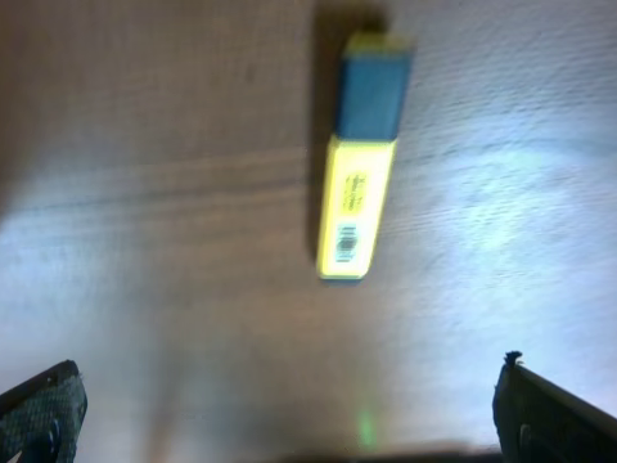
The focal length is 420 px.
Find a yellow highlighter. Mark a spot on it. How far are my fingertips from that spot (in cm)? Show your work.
Where the fingertips would meet: pixel (289, 383), depth ≈ 9.5 cm
Yellow highlighter: pixel (378, 53), depth ≈ 13.7 cm
Forward = object depth − fingertip depth = 13.7 − 9.5 = 4.2 cm
Right of the fingertips ≈ 2.9 cm
Down from the fingertips ≈ -9.3 cm
Total distance = √(forward² + right² + down²) = √(4.2² + 2.9² + (-9.3)²) = 10.6 cm
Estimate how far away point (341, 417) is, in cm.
33.4
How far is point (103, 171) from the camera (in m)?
0.19
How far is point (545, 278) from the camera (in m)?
0.23
